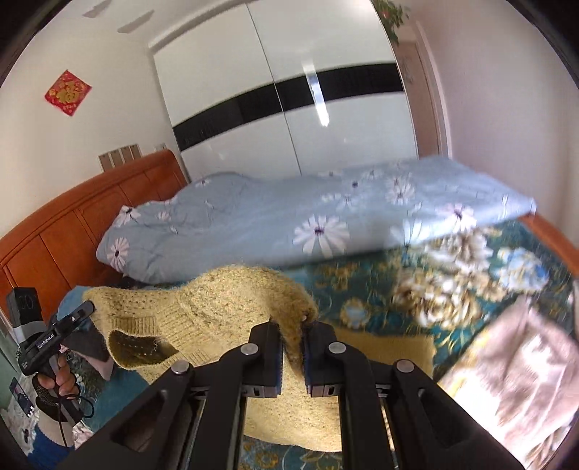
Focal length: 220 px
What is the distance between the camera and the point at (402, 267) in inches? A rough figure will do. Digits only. 21
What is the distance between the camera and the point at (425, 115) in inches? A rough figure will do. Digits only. 95
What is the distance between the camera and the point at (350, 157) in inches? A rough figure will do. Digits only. 65
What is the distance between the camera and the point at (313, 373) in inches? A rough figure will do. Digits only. 3
